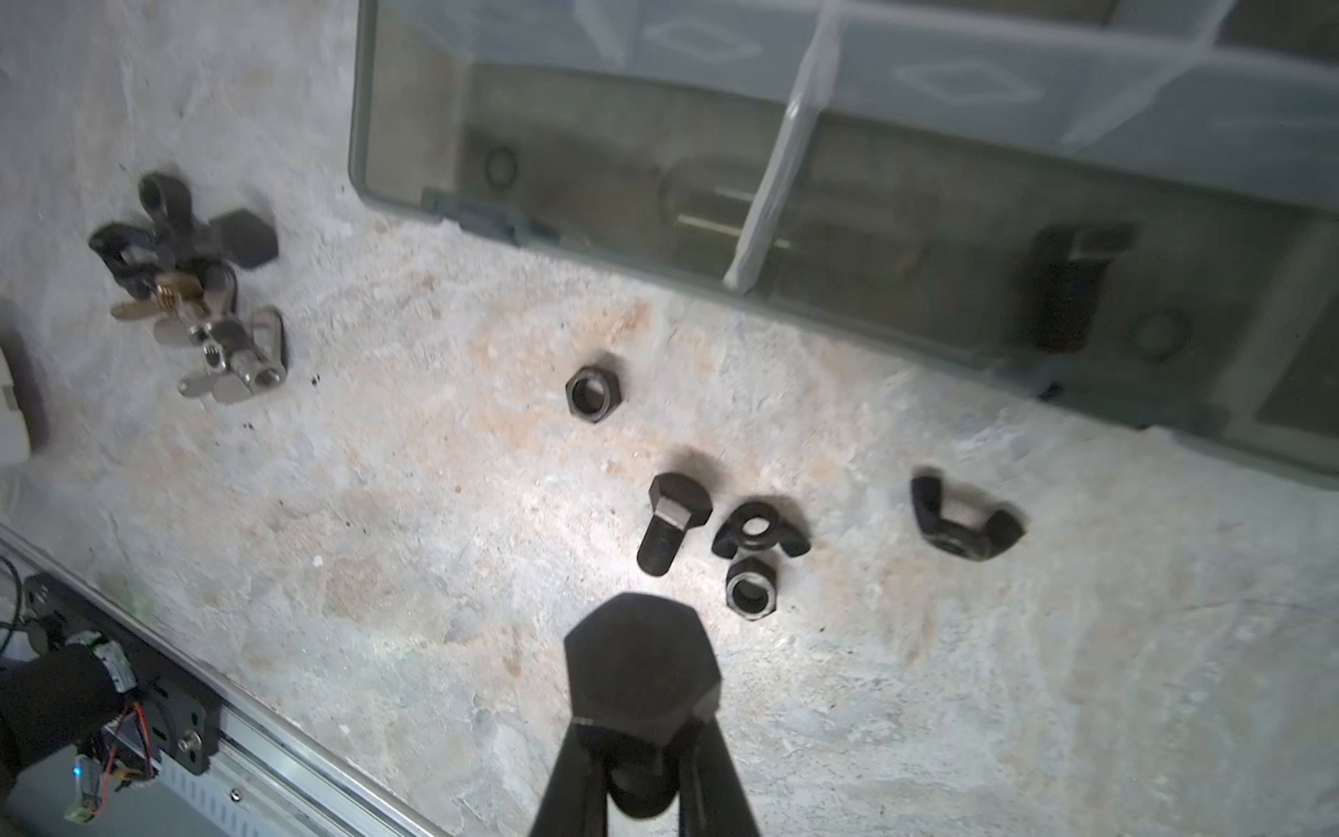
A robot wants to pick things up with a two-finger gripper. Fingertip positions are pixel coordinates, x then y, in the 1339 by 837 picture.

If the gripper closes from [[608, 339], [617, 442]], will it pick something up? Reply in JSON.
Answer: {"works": true}

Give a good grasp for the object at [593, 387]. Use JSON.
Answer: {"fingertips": [[585, 340], [612, 443]]}

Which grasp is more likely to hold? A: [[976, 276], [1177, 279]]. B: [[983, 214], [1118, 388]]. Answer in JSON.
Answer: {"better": "A", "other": "blocked"}

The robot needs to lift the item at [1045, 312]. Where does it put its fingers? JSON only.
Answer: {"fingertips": [[994, 279], [1128, 302]]}

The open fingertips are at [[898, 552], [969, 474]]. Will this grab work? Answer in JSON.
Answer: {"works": true}

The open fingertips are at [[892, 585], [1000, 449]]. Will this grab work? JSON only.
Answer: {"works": true}

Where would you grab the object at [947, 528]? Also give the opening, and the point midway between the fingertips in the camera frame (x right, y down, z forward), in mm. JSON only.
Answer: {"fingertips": [[920, 573], [984, 478]], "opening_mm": 40, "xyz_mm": [112, 27, 172]}

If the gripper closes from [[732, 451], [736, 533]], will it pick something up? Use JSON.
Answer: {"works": false, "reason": "slips"}

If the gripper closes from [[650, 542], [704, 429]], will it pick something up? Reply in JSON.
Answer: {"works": true}

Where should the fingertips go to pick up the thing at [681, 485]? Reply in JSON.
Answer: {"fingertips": [[666, 527], [704, 456]]}

